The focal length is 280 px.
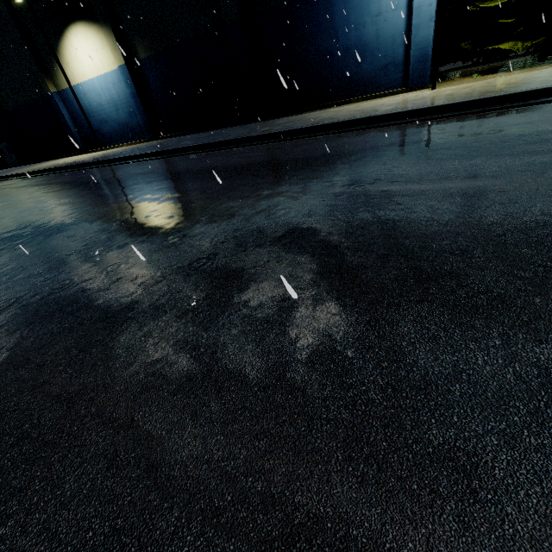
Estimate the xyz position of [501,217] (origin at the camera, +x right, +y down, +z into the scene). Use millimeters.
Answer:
(2196, -567, 2688)

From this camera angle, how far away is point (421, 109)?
25.4 ft

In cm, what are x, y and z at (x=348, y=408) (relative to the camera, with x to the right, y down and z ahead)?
(38, 69, 144)

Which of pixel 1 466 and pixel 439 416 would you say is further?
pixel 1 466

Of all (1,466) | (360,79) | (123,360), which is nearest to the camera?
(1,466)

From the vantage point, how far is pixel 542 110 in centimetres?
594

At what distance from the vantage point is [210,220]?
4.26 meters

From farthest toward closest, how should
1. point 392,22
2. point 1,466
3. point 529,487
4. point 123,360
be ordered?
1. point 392,22
2. point 123,360
3. point 1,466
4. point 529,487

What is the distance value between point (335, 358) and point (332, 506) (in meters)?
0.74

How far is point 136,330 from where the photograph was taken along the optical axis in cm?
233

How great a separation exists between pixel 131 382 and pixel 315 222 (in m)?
2.57

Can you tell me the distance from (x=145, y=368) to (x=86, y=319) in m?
1.13

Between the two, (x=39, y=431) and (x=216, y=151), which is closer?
(x=39, y=431)

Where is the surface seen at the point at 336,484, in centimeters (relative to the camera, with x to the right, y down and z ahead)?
(26, 89, 118)

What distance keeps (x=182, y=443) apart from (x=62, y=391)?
1.10 metres

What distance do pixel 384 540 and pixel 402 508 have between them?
13 cm

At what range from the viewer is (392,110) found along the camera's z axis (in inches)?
337

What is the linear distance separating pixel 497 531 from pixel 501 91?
10.3 m

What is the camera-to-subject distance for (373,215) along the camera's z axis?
3293 mm

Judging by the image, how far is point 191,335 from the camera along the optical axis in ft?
7.04

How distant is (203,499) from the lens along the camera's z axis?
1.22 meters

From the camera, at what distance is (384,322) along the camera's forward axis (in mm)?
1876

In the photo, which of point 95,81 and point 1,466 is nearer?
point 1,466
